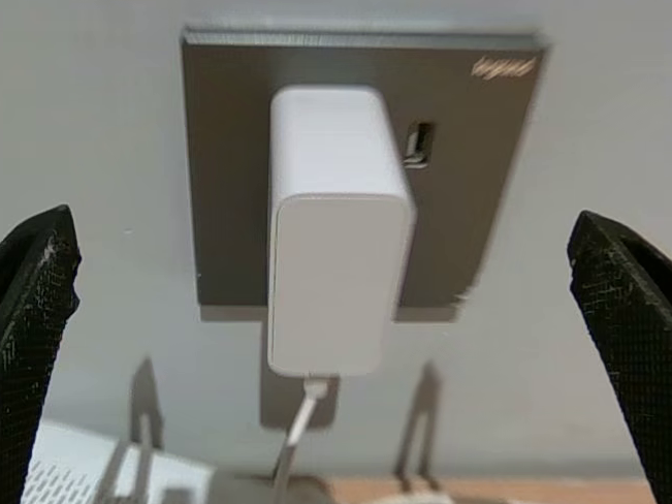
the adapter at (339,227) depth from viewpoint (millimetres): 142
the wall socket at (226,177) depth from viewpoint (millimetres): 188
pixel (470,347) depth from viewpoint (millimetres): 255
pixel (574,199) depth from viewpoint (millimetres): 215
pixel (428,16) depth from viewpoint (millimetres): 171
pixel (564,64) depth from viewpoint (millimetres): 185
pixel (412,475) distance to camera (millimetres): 289
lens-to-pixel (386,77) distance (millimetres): 171
